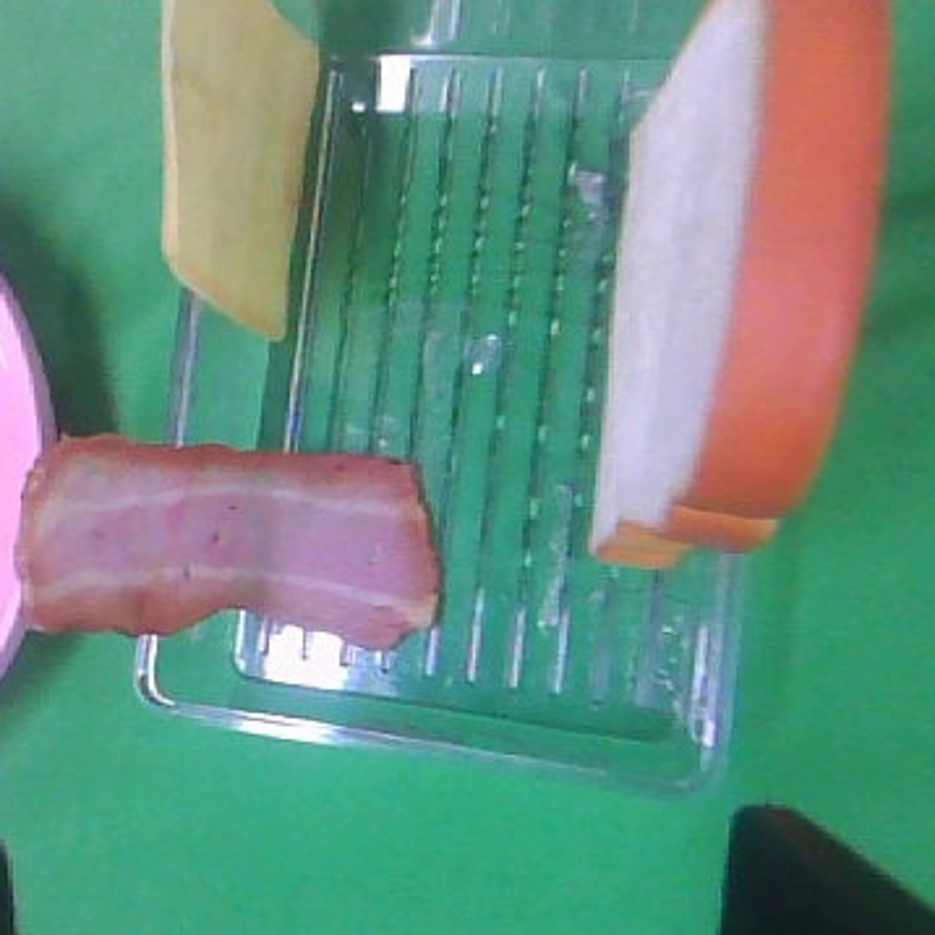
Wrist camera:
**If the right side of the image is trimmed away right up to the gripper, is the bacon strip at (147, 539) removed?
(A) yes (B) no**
B

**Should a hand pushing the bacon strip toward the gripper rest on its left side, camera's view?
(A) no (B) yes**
B

